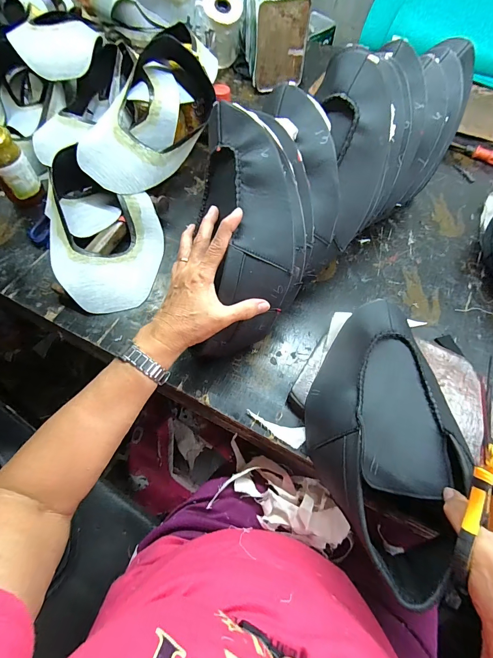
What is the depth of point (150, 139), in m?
0.476
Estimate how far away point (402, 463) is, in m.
0.312
